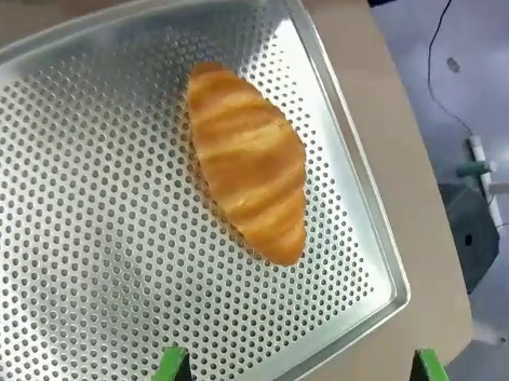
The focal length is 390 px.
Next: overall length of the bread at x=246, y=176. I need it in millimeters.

I'd put the bread at x=246, y=176 at 139 mm.

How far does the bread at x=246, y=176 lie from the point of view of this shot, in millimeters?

Close to 229 mm.

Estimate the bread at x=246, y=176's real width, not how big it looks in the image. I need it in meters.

Somewhere near 0.068 m.

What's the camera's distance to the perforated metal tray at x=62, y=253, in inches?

I'd say 8.6 in.

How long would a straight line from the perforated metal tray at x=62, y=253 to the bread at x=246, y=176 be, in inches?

Looks like 5.1 in.

